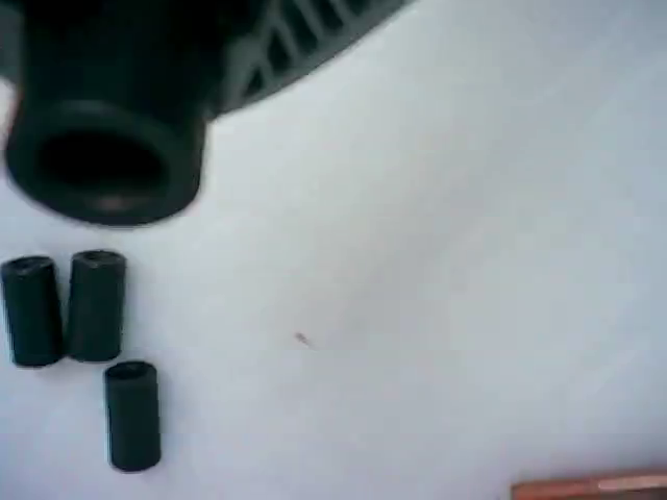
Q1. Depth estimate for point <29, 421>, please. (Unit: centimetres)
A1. 28.2cm

